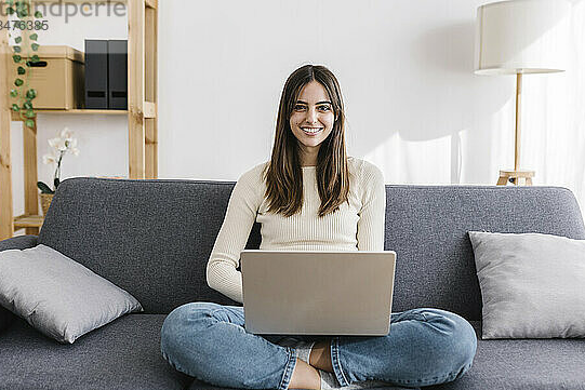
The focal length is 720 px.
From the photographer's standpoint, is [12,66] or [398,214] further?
[12,66]

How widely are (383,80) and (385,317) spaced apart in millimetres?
2026

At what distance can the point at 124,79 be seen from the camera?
10.8 feet

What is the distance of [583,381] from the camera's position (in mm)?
1672

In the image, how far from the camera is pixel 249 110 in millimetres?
3531

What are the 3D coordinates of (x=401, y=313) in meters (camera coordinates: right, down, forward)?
(0.29, 0.32, 1.91)

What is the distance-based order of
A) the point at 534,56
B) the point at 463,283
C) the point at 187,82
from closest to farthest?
the point at 463,283 → the point at 534,56 → the point at 187,82

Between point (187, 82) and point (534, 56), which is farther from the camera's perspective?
point (187, 82)

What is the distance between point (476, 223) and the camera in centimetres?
231

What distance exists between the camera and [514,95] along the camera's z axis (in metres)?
3.45

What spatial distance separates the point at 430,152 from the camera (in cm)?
351

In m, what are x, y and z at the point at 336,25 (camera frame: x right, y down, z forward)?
(0.21, -0.82, 3.47)

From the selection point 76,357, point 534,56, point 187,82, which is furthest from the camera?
point 187,82

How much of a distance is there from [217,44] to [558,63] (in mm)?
1574

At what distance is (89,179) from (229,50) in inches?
51.8

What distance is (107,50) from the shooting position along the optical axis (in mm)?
3289

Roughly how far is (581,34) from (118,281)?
2.47 meters

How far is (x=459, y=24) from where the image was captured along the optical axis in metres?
3.44

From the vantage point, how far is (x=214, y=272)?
6.81 feet

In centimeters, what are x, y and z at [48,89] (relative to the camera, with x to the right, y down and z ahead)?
(-111, -48, 327)

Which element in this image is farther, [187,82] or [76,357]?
[187,82]

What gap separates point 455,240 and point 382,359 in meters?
0.71

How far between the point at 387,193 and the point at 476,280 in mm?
392
